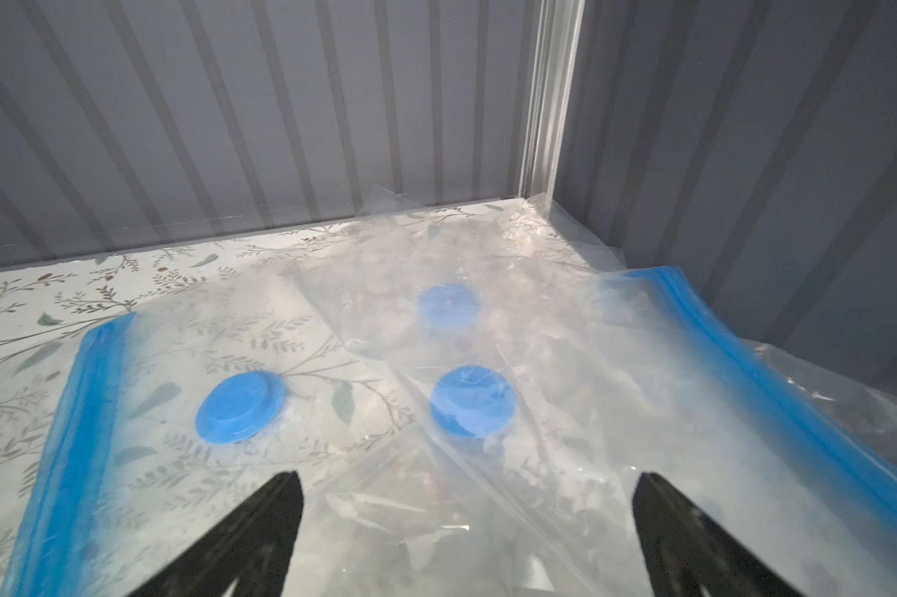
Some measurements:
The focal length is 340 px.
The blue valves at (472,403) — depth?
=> around 23.7 centimetres
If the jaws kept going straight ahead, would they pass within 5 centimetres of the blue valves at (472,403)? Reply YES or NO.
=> NO
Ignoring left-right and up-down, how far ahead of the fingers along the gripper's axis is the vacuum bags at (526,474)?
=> around 8.2 centimetres
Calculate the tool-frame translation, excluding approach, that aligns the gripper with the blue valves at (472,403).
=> left 0.2 centimetres and down 7.8 centimetres
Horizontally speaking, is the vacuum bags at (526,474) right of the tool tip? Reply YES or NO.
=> YES
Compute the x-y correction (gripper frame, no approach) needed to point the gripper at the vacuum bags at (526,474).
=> right 3.2 centimetres and down 9.7 centimetres
